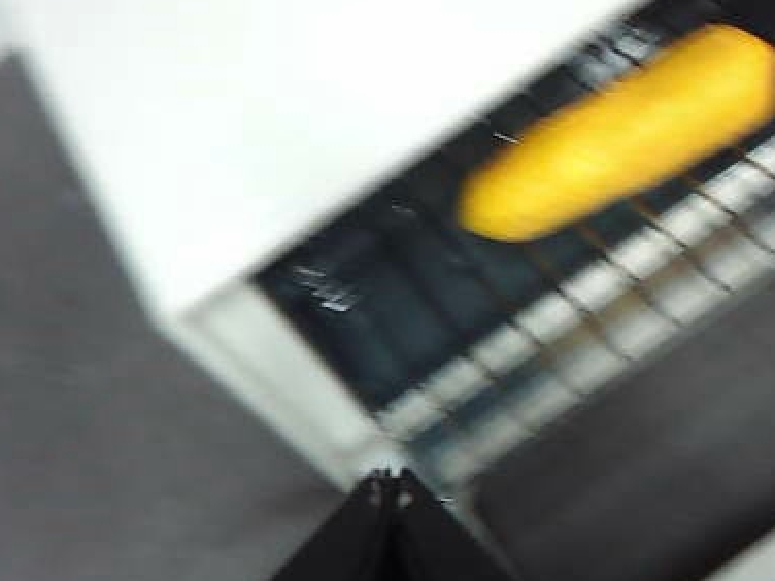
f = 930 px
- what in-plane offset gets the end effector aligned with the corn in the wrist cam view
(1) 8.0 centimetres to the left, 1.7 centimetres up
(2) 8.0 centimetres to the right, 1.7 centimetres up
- 2
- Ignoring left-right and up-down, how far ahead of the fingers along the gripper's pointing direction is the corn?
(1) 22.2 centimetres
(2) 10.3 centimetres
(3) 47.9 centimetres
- 1
